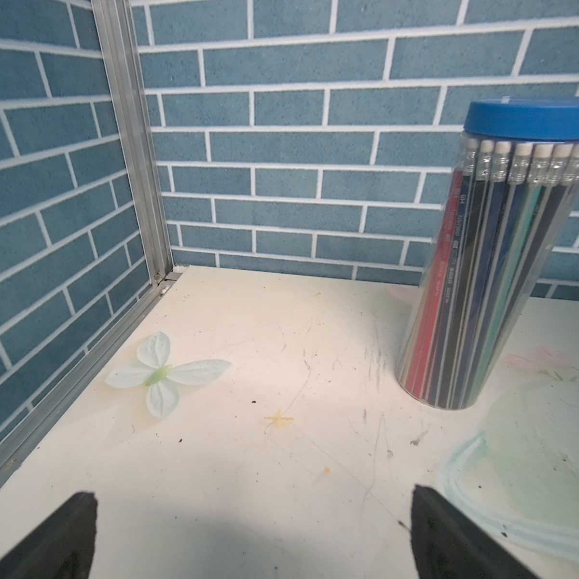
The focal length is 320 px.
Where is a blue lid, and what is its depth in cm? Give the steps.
Position in the image: (530, 119)
Edge pixels: (542, 99), (542, 140)
Apparent size = 140 - 99 = 41 px
Physical size ~ 2.0 cm
Depth = focal length * physical size / apparent size = 320 * 2.0 / 41 = 15.6 cm
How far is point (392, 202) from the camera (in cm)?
41.2
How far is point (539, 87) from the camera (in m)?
0.32
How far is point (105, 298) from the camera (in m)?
0.43
